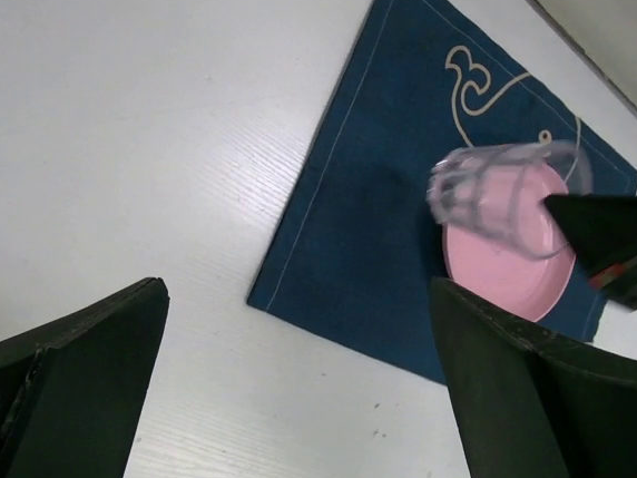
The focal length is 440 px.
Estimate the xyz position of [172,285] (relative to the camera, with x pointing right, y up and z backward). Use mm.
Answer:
(-117, -37, -345)

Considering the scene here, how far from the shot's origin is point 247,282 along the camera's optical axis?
14.64 inches

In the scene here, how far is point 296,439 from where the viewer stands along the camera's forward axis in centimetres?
39.4

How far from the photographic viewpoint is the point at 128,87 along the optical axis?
0.328 meters

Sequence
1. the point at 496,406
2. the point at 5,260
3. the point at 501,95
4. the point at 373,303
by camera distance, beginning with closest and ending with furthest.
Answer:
the point at 496,406 < the point at 5,260 < the point at 373,303 < the point at 501,95

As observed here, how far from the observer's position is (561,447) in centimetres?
7.2

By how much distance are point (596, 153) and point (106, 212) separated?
58.4cm

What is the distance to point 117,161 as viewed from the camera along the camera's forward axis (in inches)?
12.84

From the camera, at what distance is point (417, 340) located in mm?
447

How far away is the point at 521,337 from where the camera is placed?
92mm

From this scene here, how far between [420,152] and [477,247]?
12.3 centimetres

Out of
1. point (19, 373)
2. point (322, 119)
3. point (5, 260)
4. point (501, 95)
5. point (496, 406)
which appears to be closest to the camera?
point (19, 373)

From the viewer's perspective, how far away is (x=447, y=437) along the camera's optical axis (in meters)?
0.469

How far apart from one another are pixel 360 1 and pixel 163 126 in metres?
0.224

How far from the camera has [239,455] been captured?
372 millimetres

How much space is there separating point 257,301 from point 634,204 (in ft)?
0.942

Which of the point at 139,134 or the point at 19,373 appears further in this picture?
the point at 139,134

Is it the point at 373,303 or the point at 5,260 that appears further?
the point at 373,303

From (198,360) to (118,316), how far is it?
0.261 m

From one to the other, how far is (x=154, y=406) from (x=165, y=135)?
214 millimetres

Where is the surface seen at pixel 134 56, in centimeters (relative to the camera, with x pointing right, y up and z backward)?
(-14.1, 14.0, -32.9)

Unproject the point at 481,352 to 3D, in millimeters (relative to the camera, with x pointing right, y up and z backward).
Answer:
(39, -27, -105)

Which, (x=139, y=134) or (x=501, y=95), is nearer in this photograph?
(x=139, y=134)
